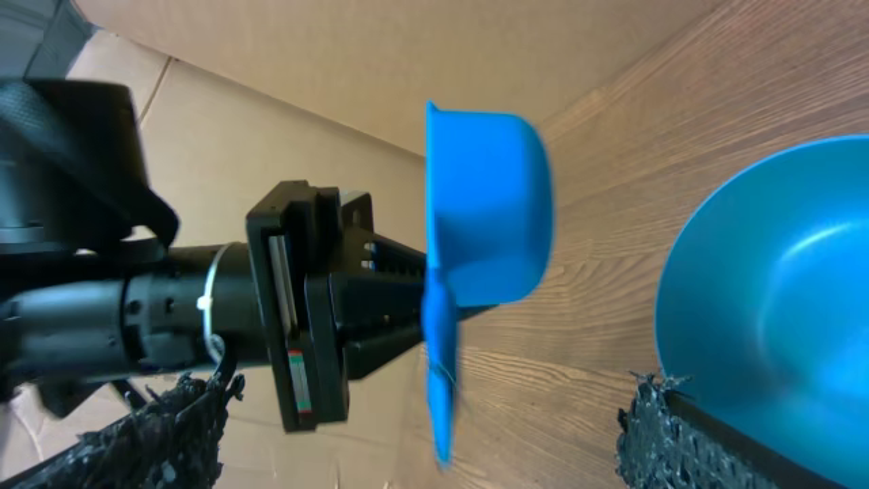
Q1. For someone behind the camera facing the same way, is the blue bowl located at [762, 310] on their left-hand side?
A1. no

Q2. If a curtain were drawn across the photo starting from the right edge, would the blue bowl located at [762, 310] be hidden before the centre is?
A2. yes

